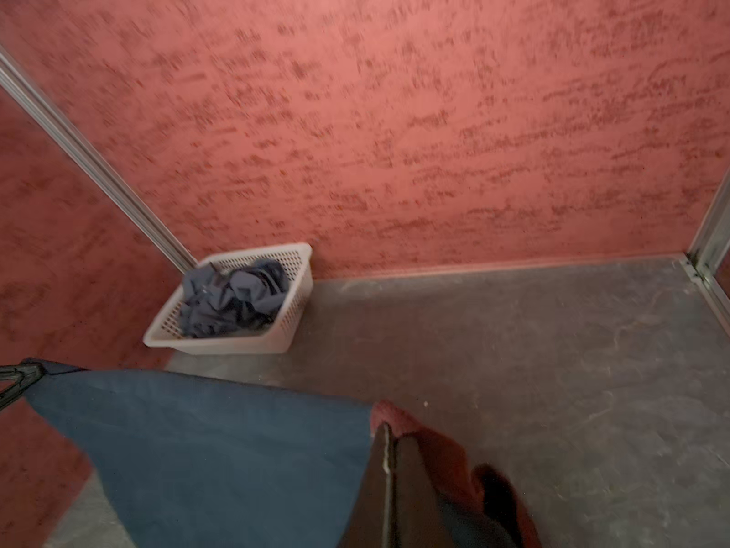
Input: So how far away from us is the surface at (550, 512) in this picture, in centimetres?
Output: 37 centimetres
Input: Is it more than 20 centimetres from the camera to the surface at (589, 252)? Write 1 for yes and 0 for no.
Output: 1
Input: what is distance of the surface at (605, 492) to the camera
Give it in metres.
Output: 0.36 metres
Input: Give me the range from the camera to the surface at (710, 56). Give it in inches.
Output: 14 inches
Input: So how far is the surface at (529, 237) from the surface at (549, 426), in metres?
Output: 0.33 metres
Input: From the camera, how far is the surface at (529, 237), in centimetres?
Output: 60 centimetres
